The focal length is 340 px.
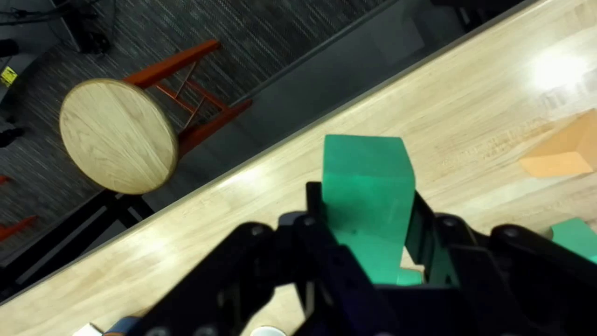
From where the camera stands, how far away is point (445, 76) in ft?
1.427

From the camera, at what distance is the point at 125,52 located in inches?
59.94

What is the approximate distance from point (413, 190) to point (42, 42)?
1687 mm

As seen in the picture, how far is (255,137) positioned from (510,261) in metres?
1.487

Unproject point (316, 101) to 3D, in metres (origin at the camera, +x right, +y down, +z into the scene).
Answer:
(0.075, -0.282, 1.446)

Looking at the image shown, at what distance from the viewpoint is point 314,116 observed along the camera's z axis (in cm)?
148.1

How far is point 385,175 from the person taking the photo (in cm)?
14.0

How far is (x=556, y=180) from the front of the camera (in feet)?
1.550

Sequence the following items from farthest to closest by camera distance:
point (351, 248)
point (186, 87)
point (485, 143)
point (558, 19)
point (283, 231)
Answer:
1. point (186, 87)
2. point (485, 143)
3. point (558, 19)
4. point (351, 248)
5. point (283, 231)

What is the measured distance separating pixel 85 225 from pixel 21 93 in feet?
2.760

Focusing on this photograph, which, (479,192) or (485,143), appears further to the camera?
(479,192)

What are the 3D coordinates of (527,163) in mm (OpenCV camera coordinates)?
(307, -6, 460)

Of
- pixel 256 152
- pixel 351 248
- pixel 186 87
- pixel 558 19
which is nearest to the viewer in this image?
pixel 351 248

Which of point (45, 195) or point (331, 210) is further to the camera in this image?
point (45, 195)

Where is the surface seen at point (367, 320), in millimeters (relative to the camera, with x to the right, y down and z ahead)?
(14, 32, 72)

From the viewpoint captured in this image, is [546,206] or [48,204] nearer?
[546,206]

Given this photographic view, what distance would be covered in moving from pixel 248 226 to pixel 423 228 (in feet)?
0.230

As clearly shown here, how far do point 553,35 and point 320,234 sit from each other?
0.437 metres

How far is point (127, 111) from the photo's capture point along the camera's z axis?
0.881 metres

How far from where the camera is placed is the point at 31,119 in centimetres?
175.0

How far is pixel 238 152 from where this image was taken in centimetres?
161.4

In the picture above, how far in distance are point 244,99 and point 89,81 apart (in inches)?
28.27

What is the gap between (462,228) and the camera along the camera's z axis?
0.123 metres
